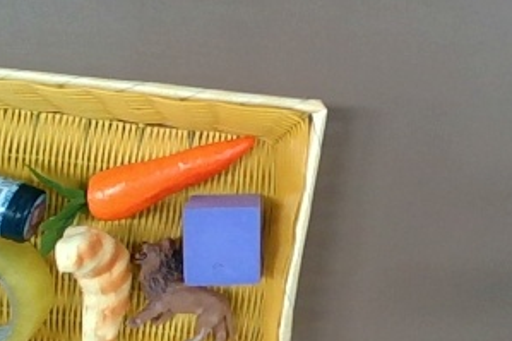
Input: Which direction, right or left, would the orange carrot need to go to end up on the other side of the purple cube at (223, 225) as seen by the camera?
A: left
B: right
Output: B
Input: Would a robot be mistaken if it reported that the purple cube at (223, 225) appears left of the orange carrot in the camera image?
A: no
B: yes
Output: B
